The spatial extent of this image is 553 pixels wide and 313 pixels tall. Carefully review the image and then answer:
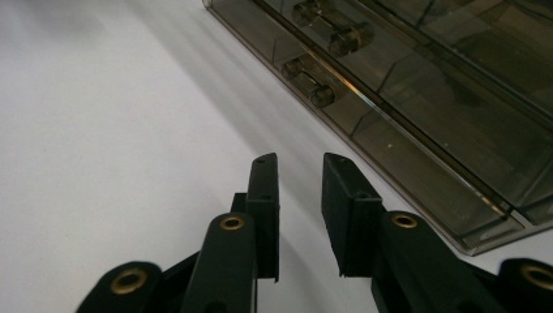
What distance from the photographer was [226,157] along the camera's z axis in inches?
5.81

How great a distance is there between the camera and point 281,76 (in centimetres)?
18.1

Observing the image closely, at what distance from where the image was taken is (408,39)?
108mm

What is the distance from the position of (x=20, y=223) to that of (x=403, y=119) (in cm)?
17.0

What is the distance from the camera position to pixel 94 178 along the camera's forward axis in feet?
0.433

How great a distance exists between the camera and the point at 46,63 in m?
0.164

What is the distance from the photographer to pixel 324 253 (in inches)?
5.03

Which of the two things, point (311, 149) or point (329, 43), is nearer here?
point (329, 43)

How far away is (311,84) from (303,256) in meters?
0.090

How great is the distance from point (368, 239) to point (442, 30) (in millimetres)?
77

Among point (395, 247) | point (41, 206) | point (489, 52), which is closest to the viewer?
point (395, 247)

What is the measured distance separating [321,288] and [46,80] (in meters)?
0.182

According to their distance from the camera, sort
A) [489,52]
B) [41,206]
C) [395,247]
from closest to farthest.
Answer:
1. [395,247]
2. [489,52]
3. [41,206]

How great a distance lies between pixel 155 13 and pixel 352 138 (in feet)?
0.541

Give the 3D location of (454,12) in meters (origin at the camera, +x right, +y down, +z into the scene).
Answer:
(0.059, -0.048, 0.093)

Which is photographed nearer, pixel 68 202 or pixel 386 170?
pixel 68 202

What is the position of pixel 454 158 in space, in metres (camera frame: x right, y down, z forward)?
(0.074, 0.000, 0.116)

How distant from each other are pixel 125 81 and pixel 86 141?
4.4 centimetres

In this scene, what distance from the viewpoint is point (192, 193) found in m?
0.135

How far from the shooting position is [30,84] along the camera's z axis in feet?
0.508

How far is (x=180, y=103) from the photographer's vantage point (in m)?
0.162

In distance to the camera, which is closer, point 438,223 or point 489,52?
point 489,52

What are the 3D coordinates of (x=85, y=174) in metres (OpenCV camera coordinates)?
(-0.089, 0.008, 0.132)
